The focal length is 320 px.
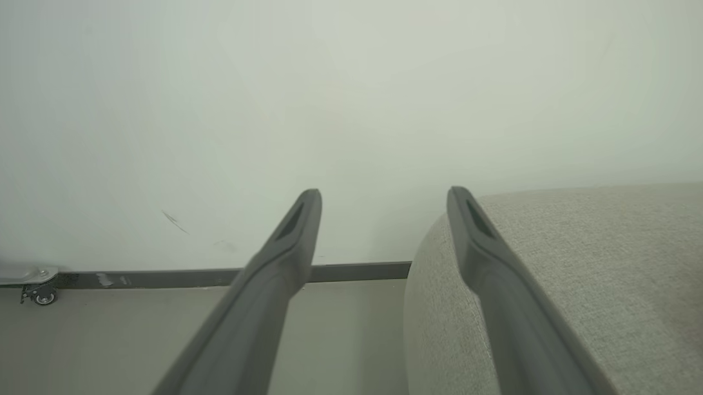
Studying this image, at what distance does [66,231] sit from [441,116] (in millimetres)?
828

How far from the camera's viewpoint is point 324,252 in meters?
0.728

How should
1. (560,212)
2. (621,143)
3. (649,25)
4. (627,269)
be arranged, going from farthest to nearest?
1. (621,143)
2. (649,25)
3. (560,212)
4. (627,269)

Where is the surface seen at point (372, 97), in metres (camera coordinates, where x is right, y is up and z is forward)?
(0.036, 0.171, 0.560)

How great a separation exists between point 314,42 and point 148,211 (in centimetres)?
48.6

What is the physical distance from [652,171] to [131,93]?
988 millimetres

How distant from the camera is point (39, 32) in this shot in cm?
53.4

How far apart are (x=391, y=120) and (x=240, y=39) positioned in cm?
27.7

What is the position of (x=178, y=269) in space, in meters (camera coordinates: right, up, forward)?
(-0.405, -0.168, 0.759)

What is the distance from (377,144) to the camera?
1.970 ft

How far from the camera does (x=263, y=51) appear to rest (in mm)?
534

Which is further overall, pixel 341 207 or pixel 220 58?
pixel 341 207

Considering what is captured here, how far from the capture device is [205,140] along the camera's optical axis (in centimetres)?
60.8

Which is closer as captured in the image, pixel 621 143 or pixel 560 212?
pixel 560 212

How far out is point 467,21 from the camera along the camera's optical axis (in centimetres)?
49.6

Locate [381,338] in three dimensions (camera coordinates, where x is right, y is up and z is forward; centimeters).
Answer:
(6.1, -28.4, 62.7)

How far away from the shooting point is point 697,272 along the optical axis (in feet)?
0.698

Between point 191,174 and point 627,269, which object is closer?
point 627,269

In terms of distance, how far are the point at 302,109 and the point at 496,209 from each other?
37.7 centimetres

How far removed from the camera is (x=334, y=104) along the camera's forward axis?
0.568 meters

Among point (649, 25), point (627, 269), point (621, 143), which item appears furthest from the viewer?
point (621, 143)

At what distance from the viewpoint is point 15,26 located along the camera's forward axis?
53.0 centimetres

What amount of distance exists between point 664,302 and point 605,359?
2.65 inches
